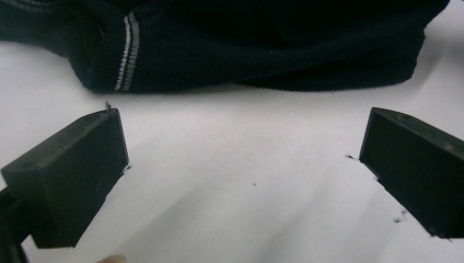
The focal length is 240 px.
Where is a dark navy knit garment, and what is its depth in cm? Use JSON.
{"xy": [304, 57], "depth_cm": 18.2}
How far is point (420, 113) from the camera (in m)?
0.182
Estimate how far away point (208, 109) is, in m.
0.155
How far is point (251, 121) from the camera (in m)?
0.153
